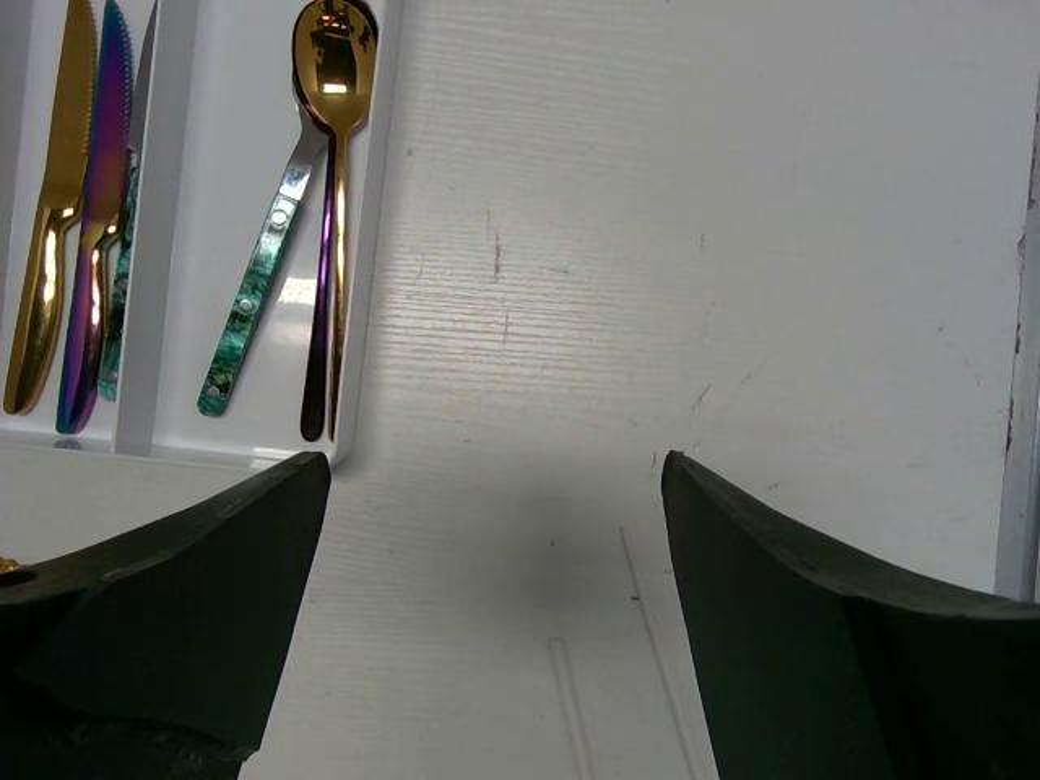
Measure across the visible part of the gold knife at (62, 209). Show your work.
Physical size ≈ 1.9 cm
Endpoints: (38, 205), (78, 212)
Apparent size = √((78 - 38)² + (212 - 205)²) = 41 px
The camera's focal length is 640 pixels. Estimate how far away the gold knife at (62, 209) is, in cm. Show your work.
Depth = focal length × physical size / apparent size = 640 × 1.9 / 41 = 29.7 cm
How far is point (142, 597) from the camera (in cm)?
7.8
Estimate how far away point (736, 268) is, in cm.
32.7
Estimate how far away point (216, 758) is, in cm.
9.8
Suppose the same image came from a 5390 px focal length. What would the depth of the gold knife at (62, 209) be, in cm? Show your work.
Depth = focal length × physical size / apparent size = 5390 × 1.9 / 41 = 249.8 cm
